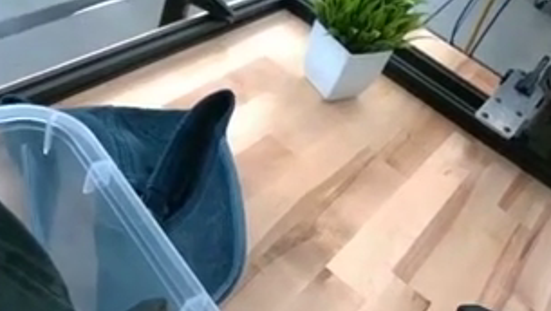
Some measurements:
The estimated depth of point (123,248) from the camera is 27.2 cm.
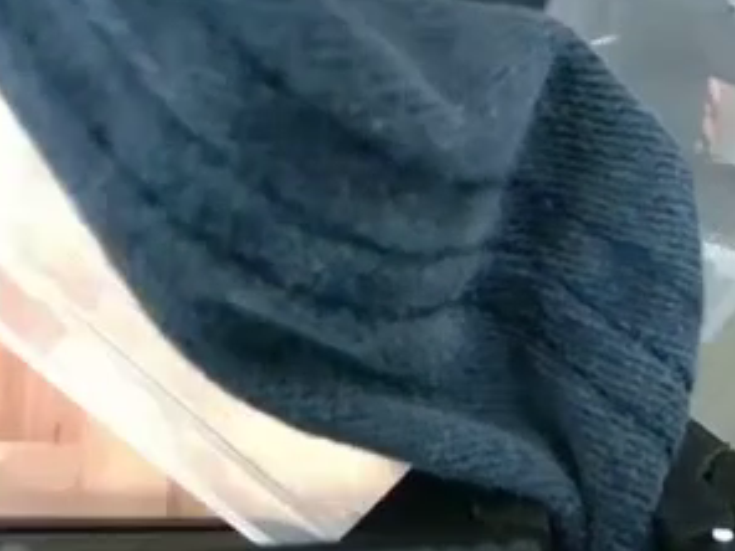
The estimated depth of point (664,50) from the camera is 23.3 cm.
